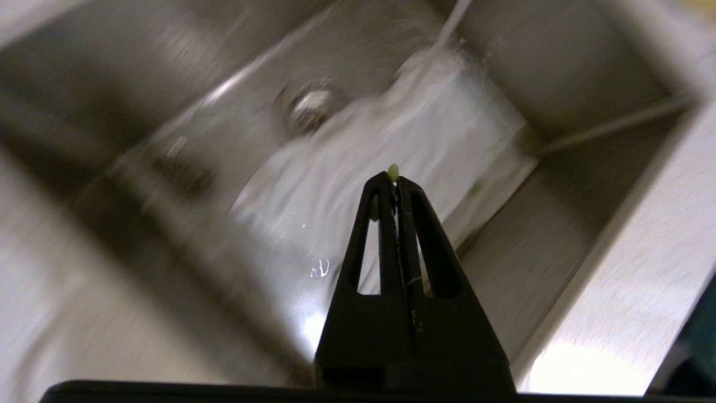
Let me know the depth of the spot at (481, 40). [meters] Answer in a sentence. The spot at (481, 40) appears at a camera distance of 0.531 meters.
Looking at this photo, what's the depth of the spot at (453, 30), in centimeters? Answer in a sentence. The spot at (453, 30) appears at a camera distance of 54.4 centimeters.
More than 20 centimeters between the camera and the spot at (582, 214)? yes
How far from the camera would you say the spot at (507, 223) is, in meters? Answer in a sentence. The estimated depth of the spot at (507, 223) from the camera is 0.491 meters.
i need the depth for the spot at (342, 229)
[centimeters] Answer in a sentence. The spot at (342, 229) is at a depth of 46.6 centimeters.
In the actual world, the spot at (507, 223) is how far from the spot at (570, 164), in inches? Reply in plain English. Straight-line distance, the spot at (507, 223) to the spot at (570, 164): 4.9 inches.
